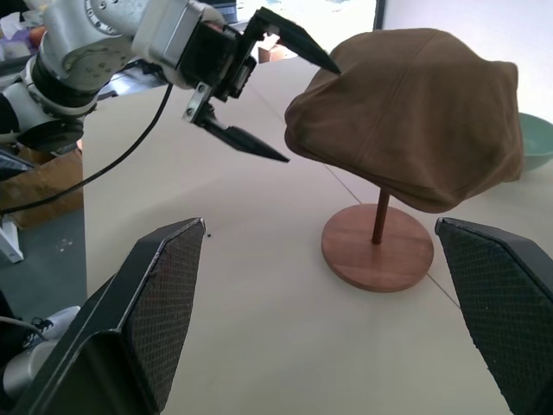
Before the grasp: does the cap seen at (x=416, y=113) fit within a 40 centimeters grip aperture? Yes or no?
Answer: yes
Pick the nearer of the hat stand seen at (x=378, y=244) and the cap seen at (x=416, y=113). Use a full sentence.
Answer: Comparing the hat stand seen at (x=378, y=244) and the cap seen at (x=416, y=113), the smaller distance from the camera belongs to the cap.
